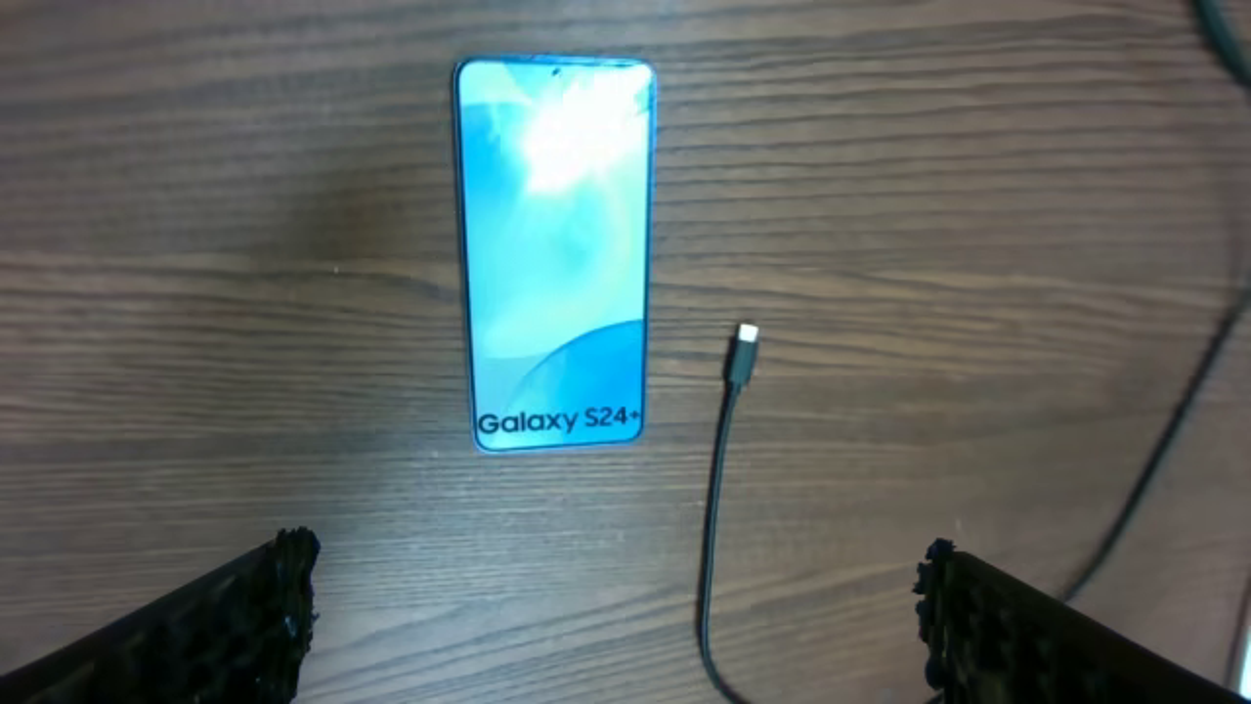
- gripper opening for the phone (centimeters): 7.4
- true length of the phone (centimeters): 15.7
